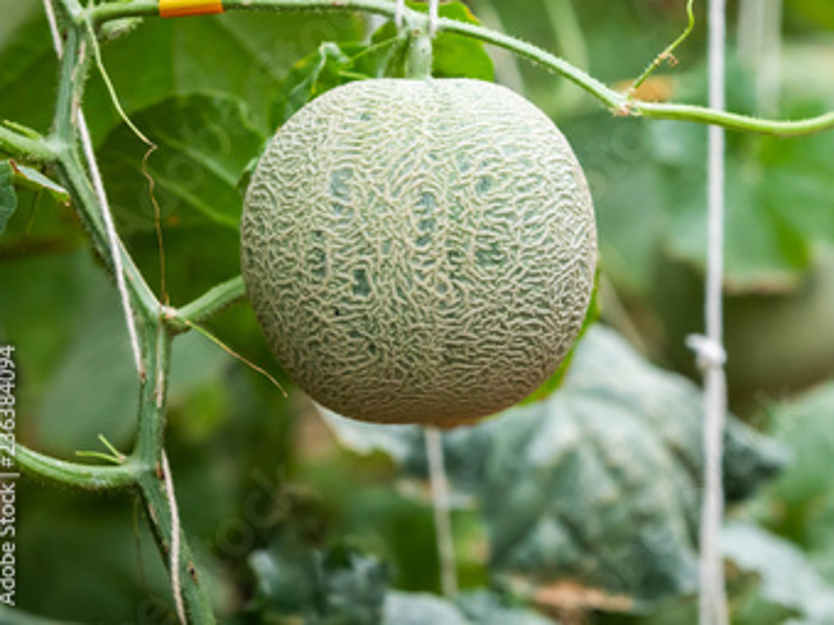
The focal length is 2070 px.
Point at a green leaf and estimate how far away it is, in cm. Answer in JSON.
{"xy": [602, 479], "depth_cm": 114.4}
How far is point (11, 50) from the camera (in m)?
1.029
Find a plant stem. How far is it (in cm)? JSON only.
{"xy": [572, 69], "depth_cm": 80.1}
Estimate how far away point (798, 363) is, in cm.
148.6
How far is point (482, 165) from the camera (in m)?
0.776
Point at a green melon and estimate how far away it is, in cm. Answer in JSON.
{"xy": [418, 248], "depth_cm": 76.6}
